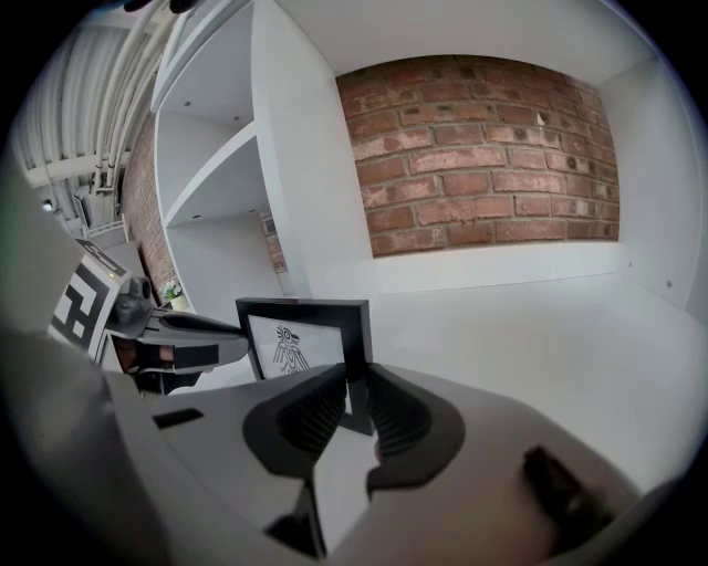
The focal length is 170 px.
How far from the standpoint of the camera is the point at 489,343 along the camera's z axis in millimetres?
169

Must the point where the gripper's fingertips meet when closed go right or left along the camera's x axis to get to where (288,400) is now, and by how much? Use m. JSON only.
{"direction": "left", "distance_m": 0.021}

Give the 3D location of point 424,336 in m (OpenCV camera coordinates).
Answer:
(0.092, 0.074, 0.214)

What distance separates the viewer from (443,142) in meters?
0.28

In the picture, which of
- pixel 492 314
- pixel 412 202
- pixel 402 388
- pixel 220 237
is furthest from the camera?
pixel 412 202

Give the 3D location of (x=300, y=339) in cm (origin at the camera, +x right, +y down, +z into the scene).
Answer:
(-4.6, 4.7, 12.7)

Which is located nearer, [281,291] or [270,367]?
[270,367]

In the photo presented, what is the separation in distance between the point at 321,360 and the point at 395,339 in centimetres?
12.9

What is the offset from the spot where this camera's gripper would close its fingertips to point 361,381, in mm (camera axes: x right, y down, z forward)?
(10, 19, 4)

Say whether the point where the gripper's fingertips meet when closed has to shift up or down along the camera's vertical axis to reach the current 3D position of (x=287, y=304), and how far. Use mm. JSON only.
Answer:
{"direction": "up", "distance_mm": 35}

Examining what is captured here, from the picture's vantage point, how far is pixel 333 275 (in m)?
0.17

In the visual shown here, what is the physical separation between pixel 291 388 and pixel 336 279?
11.9 cm

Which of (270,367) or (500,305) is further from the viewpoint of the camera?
(500,305)

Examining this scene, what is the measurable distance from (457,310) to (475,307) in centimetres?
3.2

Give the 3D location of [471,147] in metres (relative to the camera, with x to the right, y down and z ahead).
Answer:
(0.259, -0.304, 0.269)

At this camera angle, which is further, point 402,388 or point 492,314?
point 492,314

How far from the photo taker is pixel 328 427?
0.08 metres

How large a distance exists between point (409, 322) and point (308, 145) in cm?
26.4

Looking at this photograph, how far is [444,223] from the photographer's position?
13.91 inches

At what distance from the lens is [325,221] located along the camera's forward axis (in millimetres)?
160

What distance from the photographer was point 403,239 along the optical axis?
392 millimetres

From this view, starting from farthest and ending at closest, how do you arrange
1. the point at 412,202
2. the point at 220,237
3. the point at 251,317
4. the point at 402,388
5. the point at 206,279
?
the point at 412,202 → the point at 220,237 → the point at 206,279 → the point at 251,317 → the point at 402,388

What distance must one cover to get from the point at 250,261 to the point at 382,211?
335mm

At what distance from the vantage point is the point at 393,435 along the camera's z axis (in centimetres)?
7.1

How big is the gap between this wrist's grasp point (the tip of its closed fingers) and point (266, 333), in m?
0.09

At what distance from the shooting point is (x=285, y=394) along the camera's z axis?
63mm

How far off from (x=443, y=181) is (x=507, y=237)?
0.683 ft
